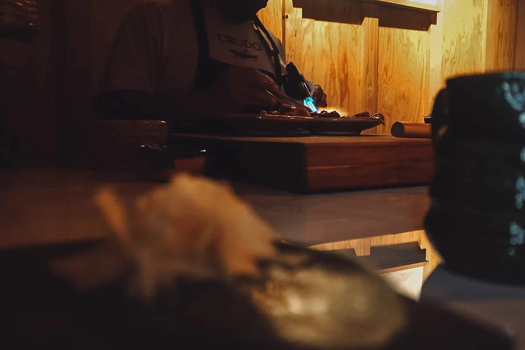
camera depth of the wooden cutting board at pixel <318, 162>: 1124 mm
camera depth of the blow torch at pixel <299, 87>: 1895 mm
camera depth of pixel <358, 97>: 2738 mm
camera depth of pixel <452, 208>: 829 mm
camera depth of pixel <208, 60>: 2005 mm
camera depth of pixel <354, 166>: 1157 mm
